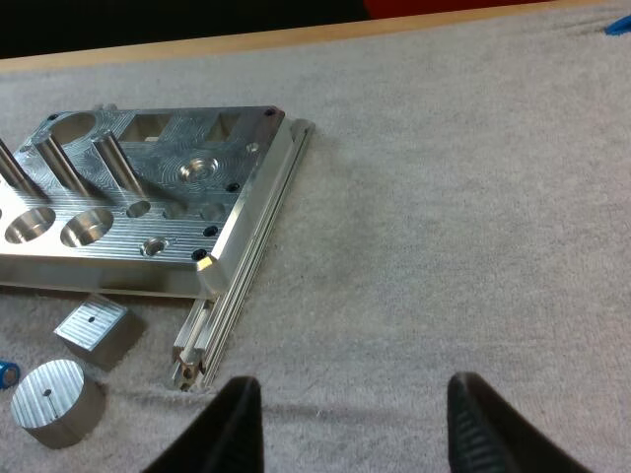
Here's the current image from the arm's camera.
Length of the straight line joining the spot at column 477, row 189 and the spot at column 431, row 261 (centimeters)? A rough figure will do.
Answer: 8 cm
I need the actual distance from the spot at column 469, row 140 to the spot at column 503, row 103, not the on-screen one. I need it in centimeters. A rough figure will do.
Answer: 6 cm
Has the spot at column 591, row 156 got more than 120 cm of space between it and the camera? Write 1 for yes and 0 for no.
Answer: 0
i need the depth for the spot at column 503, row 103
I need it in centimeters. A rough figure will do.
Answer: 55 cm
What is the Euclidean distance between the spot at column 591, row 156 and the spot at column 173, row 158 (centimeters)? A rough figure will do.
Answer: 33 cm
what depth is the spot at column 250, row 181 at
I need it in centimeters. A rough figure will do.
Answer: 45 cm
